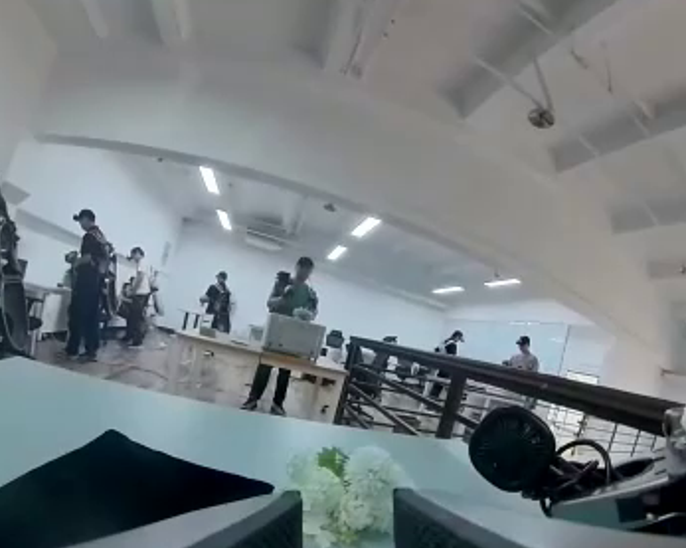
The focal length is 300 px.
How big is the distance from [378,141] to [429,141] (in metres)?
0.553

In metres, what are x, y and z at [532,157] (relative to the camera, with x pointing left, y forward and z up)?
(-2.247, 3.299, 1.507)

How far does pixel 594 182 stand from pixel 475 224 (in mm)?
1966

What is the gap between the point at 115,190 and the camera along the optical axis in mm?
3899

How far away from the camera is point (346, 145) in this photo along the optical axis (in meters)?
2.692

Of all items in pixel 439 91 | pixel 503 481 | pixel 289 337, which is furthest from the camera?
pixel 439 91

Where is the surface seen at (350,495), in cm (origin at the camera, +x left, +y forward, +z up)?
(-0.9, 25.9, -23.3)

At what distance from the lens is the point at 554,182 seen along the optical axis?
11.119ft

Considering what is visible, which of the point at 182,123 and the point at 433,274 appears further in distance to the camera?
the point at 433,274

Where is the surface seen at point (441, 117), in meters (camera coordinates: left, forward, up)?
(-1.001, 3.002, 1.658)

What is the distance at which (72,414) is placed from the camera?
1.084 ft

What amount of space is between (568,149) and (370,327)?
431.6 cm

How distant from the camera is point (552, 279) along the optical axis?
321.0cm

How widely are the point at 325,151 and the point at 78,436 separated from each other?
8.811 feet

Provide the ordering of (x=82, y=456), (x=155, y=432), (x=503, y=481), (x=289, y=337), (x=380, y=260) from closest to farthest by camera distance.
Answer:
(x=503, y=481) < (x=82, y=456) < (x=155, y=432) < (x=289, y=337) < (x=380, y=260)

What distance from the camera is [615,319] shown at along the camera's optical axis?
140.13 inches

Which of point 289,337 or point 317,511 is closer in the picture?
point 317,511

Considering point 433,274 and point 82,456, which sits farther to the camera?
point 433,274

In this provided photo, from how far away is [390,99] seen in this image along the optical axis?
9.414 ft

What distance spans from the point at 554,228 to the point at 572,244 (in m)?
0.397

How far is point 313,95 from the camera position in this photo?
8.775 feet

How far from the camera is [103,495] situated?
0.188m

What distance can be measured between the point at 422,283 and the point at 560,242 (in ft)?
8.378
